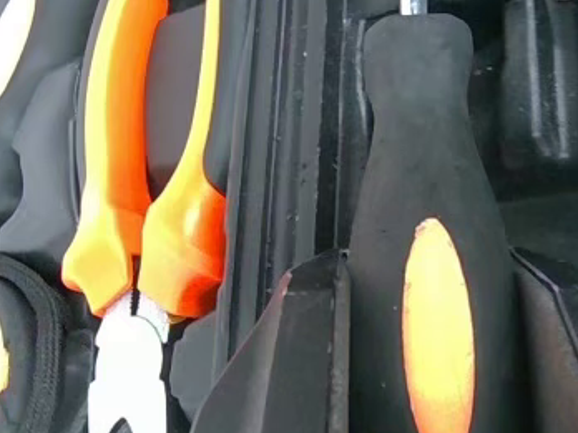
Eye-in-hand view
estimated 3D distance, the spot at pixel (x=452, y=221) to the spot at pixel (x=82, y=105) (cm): 10.5
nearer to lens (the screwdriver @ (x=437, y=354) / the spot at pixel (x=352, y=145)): screwdriver @ (x=437, y=354)
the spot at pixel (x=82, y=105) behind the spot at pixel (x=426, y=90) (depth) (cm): 6.6
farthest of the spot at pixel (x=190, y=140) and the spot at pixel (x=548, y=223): spot at pixel (x=190, y=140)
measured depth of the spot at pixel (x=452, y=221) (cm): 8.0
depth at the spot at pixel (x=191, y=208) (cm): 13.1
